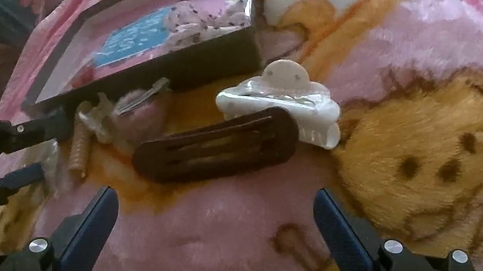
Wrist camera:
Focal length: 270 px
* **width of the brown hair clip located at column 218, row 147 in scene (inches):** 1.2
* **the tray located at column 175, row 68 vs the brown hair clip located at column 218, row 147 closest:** brown hair clip
